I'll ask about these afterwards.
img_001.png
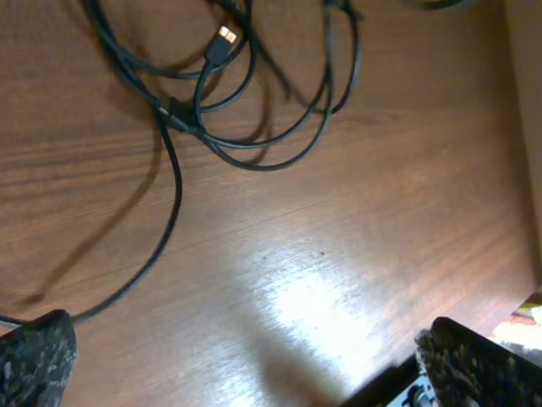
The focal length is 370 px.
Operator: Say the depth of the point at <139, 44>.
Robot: Looks like 30.2 centimeters.
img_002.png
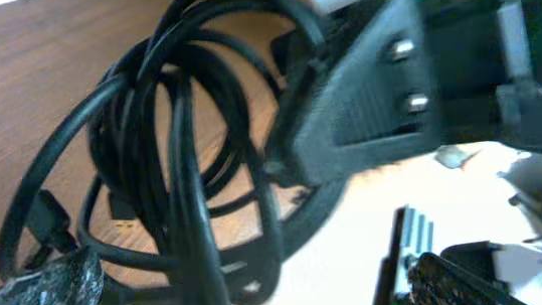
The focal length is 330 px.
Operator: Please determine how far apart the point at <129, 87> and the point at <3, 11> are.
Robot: roughly 56.1 centimeters
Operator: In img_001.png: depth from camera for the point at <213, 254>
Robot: Maybe 33.7 centimeters.
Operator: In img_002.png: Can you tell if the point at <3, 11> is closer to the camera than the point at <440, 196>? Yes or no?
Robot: Yes
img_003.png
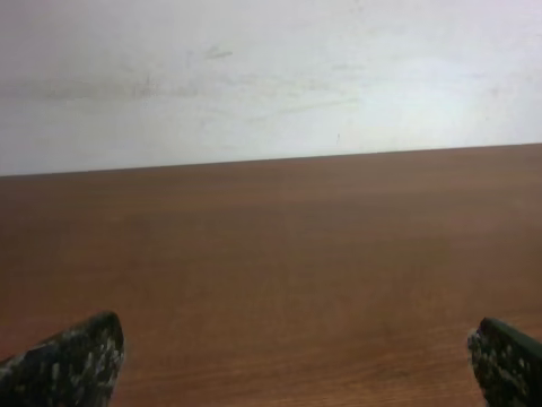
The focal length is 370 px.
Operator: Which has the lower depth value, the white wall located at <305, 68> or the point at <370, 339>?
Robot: The point at <370, 339> is closest.
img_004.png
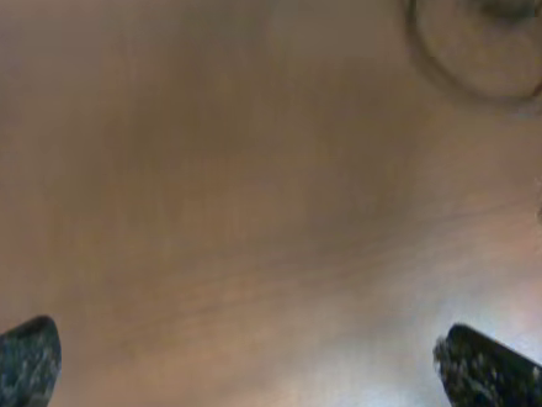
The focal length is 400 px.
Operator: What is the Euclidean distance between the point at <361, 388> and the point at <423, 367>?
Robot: Close to 5.6 centimeters.
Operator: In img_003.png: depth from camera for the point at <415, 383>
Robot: Its depth is about 25.7 centimeters.
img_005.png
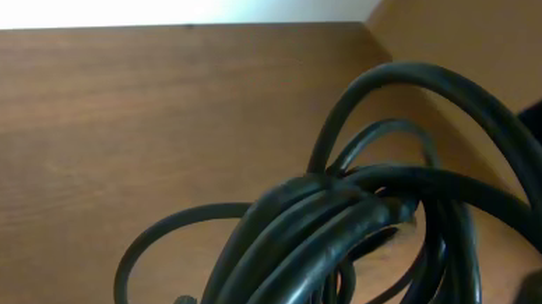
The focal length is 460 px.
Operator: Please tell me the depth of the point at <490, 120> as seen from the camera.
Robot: Somewhere near 8.8 centimeters.
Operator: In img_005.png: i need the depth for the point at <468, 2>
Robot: 81.9 centimeters, roughly.
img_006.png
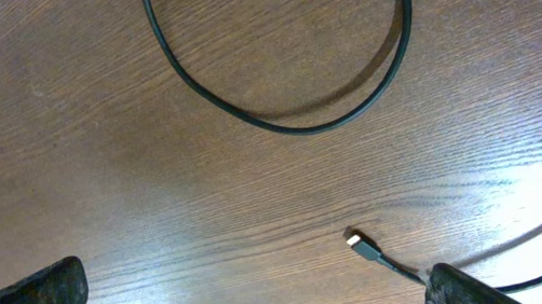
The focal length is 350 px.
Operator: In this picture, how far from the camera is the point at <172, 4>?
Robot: The point at <172, 4> sits about 26.2 centimeters away.
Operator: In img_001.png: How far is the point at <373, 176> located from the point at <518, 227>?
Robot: That's roughly 41.0 centimeters.
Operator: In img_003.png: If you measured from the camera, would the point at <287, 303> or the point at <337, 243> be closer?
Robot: The point at <287, 303> is nearer the lens.
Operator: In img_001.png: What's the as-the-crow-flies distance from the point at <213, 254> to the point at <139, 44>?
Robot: Estimated: 19.2 centimeters.
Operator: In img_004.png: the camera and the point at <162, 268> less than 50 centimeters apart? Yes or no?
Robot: Yes
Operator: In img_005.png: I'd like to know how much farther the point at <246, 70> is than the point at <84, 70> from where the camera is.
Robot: The gap is 15.1 centimeters.
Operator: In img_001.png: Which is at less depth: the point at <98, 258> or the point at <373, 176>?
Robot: That would be the point at <98, 258>.
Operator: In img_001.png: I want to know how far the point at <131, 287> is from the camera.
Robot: Estimated at 29.5 centimeters.
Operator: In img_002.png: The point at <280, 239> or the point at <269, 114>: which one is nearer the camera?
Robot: That's the point at <280, 239>.
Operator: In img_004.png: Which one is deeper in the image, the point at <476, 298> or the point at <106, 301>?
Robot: The point at <476, 298> is the farther one.
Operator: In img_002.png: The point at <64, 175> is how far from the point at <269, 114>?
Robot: That's roughly 34.1 centimeters.
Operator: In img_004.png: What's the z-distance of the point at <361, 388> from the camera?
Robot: Its depth is about 30.5 centimeters.
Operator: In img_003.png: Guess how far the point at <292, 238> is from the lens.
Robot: Estimated at 42.6 centimeters.
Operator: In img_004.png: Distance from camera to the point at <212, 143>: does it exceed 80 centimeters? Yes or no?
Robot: No
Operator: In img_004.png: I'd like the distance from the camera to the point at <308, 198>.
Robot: 32.6 centimeters or so.
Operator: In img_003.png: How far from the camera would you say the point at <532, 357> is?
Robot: 6.9 centimeters or so.
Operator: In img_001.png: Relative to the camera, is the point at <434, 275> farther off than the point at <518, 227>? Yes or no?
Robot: No
